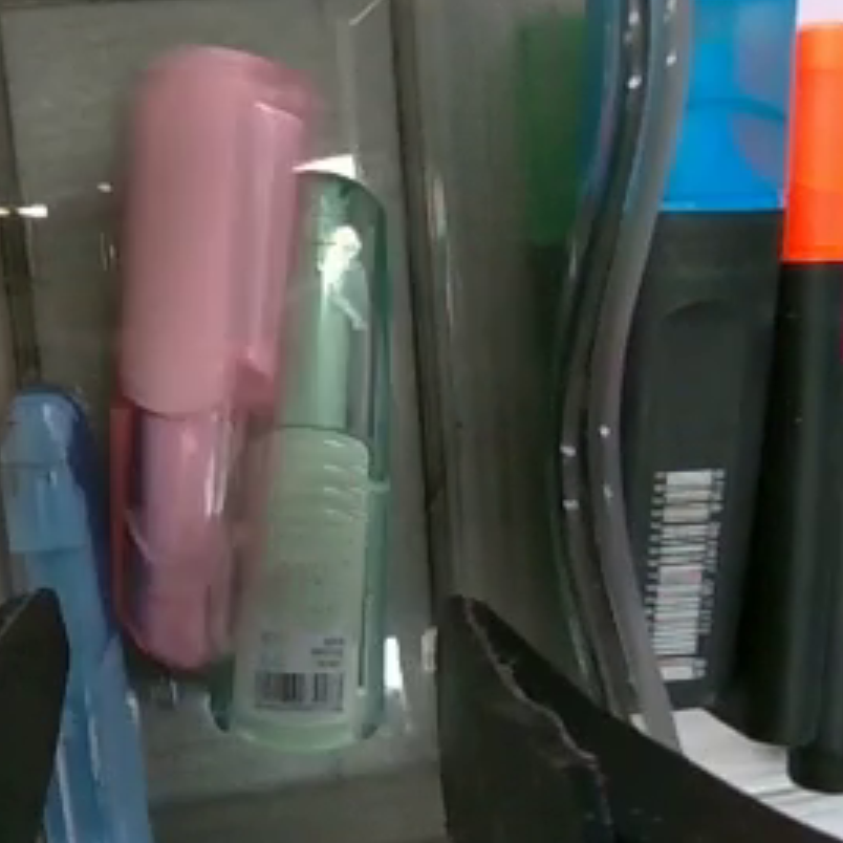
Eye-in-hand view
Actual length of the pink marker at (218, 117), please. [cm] approx. 8.7 cm
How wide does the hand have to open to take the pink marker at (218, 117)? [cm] approx. 2.3 cm
